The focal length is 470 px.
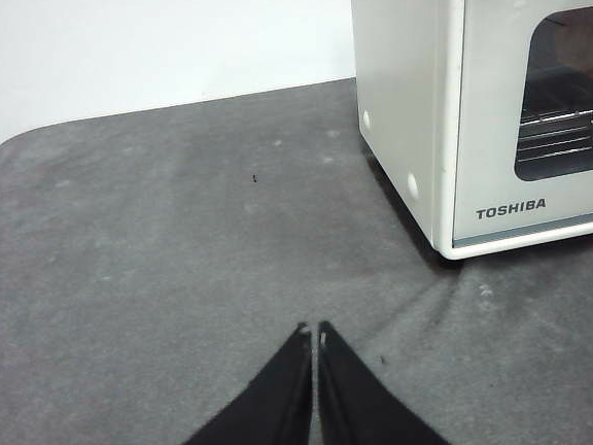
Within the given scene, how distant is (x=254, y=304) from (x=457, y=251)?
13.3 centimetres

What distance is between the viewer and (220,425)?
0.245 ft

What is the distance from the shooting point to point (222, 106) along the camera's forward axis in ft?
2.16

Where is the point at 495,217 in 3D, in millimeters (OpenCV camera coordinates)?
(116, -3, 269)

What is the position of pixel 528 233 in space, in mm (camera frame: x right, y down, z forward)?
(139, 6, 276)

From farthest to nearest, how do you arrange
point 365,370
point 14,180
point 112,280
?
point 14,180 → point 112,280 → point 365,370

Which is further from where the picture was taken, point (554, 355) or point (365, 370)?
point (554, 355)

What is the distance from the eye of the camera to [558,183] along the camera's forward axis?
261mm

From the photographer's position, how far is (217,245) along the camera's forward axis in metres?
0.37

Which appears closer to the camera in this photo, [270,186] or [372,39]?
[372,39]

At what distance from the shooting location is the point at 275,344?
0.909 ft

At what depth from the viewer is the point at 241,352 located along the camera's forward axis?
0.903 feet

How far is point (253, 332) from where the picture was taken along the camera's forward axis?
28.8cm

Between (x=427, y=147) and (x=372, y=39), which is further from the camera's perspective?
(x=372, y=39)

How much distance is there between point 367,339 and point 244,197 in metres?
0.21

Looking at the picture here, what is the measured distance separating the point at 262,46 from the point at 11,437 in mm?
550

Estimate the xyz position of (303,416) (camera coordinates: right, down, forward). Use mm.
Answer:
(1, 38, 93)

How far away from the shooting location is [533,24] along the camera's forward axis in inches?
8.24

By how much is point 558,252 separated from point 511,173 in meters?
0.09

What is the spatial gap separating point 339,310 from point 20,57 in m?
0.59

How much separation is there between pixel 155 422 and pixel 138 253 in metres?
0.16

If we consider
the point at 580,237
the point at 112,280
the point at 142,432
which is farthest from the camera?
the point at 112,280

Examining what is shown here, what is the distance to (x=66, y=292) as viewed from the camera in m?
0.35
